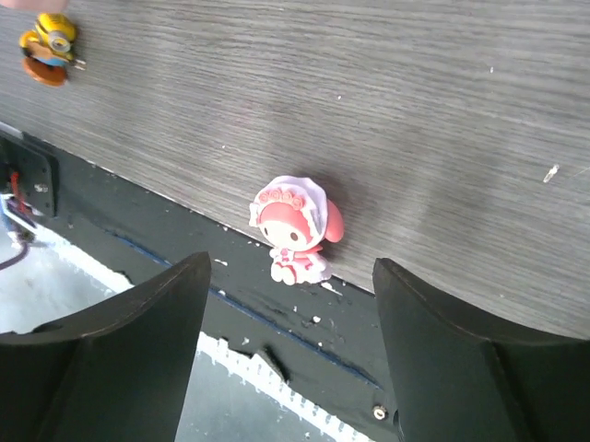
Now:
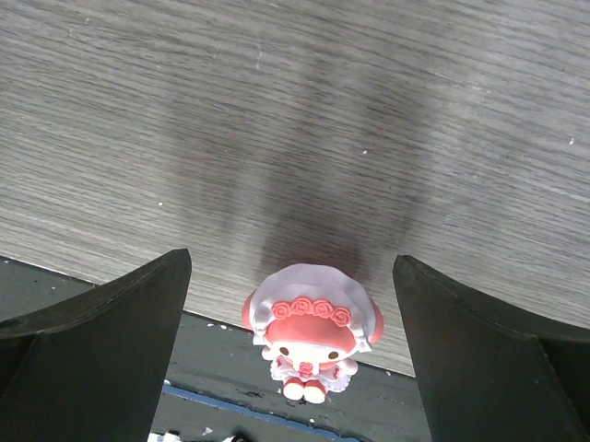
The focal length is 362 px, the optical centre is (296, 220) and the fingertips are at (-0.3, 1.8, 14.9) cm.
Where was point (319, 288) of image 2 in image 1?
[291, 185]
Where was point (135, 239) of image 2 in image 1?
[210, 173]
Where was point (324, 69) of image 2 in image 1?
[310, 43]
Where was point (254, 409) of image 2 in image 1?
[278, 325]
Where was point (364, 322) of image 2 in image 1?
[316, 212]
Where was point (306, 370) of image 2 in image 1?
[284, 254]
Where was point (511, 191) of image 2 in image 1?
[450, 118]
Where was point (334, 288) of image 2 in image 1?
[299, 186]
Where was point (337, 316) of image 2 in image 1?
[294, 202]
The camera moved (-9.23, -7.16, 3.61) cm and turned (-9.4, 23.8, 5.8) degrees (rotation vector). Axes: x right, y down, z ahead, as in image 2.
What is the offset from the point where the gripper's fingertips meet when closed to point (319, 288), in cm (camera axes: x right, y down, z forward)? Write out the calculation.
In image 1: (291, 185)
Lens distortion: small
Corrected for the turn = (291, 185) rotated by (9.4, -23.8, -5.8) degrees = (120, 125)
Shift in x = 120 - 319 = -199 px
Pixels from centre = 120 - 296 = -176 px
Depth = (focal length * move right - pixels from centre * move ahead) / shift = (362 * (-9.23) - (-176) * 3.61) / (-199) = (-3341.26 - (-635.36)) / (-199) = -2705.9 / (-199) = 13.6 cm
Right of the camera = (x - centre x) * depth / focal length = (319 - 296) * 13.6 / 362 = 0.9 cm
Down from the camera = (y - centre y) * depth / focal length = (288 - 220) * 13.6 / 362 = 2.6 cm
From the fingertips = (right, down, depth) - fingertips = (0.9, 2.6, 13.6) - (-0.3, 1.8, 14.9) = (1.2, 0.8, -1.3) cm
Is that point where the fingertips would close? yes
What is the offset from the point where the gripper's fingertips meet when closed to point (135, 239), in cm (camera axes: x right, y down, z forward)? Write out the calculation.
In image 1: (210, 173)
Lens distortion: small
Corrected for the turn = (210, 173) rotated by (9.4, -23.8, -5.8) degrees = (4, 112)
Shift in x = 4 - 135 = -131 px
Pixels from centre = 4 - 296 = -292 px
Depth = (focal length * move right - pixels from centre * move ahead) / shift = (362 * (-9.23) - (-292) * 3.61) / (-131) = (-3341.26 - (-1054.12)) / (-131) = -2287.14 / (-131) = 17.5 cm
Right of the camera = (x - centre x) * depth / focal length = (135 - 296) * 17.5 / 362 = -7.8 cm
Down from the camera = (y - centre y) * depth / focal length = (239 - 220) * 17.5 / 362 = 0.9 cm
From the fingertips = (right, down, depth) - fingertips = (-7.8, 0.9, 17.5) - (-0.3, 1.8, 14.9) = (-7.5, -0.9, 2.6) cm
Is that point where the fingertips would close? no
